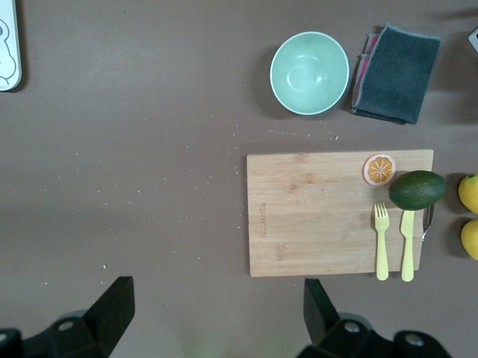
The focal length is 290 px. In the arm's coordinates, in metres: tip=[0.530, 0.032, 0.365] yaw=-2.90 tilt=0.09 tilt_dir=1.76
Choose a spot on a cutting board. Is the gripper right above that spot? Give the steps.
Cutting board: pixel (311, 201)
Going straight down, the gripper lands at: (233, 170)
Error right in the image ≈ 0.139 m
Error up in the image ≈ -0.055 m
Image right, in the arm's axes = (cos(yaw), sin(yaw)) = (cos(-2.90), sin(-2.90)) = (-0.971, -0.239)
Image up, in the arm's axes = (-sin(yaw), cos(yaw)) = (0.239, -0.971)
Move = error right × image right + error up × image up = 0.139 × (-0.971, -0.239) + (-0.055) × (0.239, -0.971) = (-0.148, 0.020) m
Goal = tip + move = (0.530, 0.032) + (-0.148, 0.020) = (0.382, 0.052) m
Distance to move = √((-0.148)² + 0.020²) = 0.149 m
Lined up (within 0.02 m)? 0.149 ≥ 0.02, so no
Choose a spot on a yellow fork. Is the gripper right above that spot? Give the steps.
Yellow fork: pixel (382, 221)
Going straight down, the gripper lands at: (233, 170)
Error right in the image ≈ 0.268 m
Error up in the image ≈ -0.094 m
Image right, in the arm's axes = (cos(yaw), sin(yaw)) = (cos(-2.90), sin(-2.90)) = (-0.971, -0.239)
Image up, in the arm's axes = (-sin(yaw), cos(yaw)) = (0.239, -0.971)
Move = error right × image right + error up × image up = 0.268 × (-0.971, -0.239) + (-0.094) × (0.239, -0.971) = (-0.283, 0.027) m
Goal = tip + move = (0.530, 0.032) + (-0.283, 0.027) = (0.247, 0.059) m
Distance to move = √((-0.283)² + 0.027²) = 0.284 m
Lined up (within 0.02 m)? 0.284 ≥ 0.02, so no
